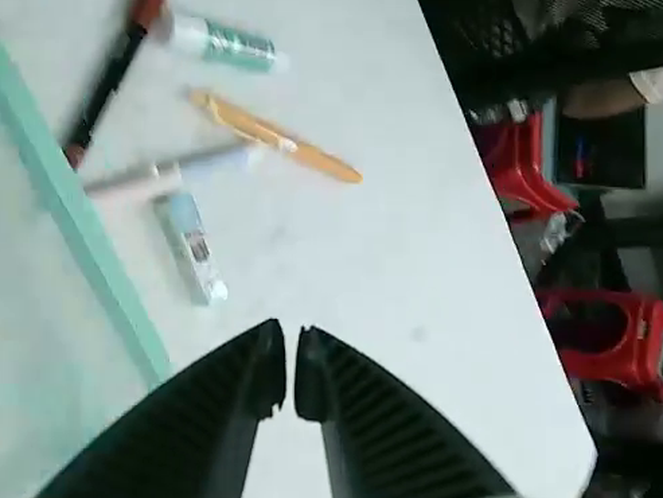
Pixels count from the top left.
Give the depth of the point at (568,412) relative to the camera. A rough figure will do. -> about 60 cm
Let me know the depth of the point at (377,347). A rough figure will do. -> about 43 cm
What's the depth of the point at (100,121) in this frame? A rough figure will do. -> about 31 cm
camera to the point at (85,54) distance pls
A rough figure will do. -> about 30 cm
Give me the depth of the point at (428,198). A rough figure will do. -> about 48 cm
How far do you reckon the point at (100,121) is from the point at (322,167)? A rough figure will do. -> about 14 cm
